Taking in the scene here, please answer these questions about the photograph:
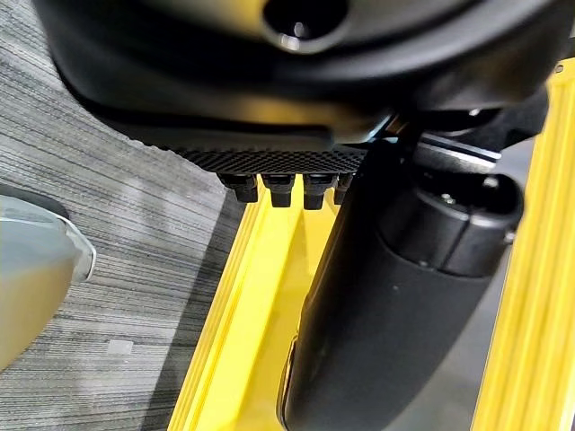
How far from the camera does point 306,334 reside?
104mm

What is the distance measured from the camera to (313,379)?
0.326 ft

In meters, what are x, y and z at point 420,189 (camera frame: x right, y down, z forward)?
(0.028, -0.009, 0.064)

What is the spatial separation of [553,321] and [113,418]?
0.76m

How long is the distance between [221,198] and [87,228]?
0.884 feet

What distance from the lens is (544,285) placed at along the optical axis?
216mm

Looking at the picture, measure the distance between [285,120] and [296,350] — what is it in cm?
9.2

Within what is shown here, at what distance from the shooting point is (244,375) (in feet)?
1.72

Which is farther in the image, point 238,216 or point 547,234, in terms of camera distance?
point 238,216

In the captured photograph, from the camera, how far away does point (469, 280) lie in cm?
7.2

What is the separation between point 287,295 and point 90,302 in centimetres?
37.7

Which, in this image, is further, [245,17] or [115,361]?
[115,361]

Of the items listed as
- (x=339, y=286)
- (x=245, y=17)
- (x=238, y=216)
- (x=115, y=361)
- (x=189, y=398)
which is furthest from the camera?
(x=238, y=216)

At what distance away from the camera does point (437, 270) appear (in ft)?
0.23

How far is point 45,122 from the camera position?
44.9 cm

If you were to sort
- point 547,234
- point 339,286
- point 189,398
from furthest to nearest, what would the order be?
1. point 189,398
2. point 547,234
3. point 339,286

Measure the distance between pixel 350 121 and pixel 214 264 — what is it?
67.1 cm

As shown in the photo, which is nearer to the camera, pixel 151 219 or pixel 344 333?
pixel 344 333

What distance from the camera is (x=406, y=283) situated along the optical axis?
0.246ft

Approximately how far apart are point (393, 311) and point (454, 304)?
0.02m

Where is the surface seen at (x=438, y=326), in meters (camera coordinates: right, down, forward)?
(0.041, 0.029, 0.081)

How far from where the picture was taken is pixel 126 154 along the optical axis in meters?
0.53

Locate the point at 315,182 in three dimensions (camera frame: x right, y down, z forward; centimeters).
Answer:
(0.8, -2.4, 14.5)
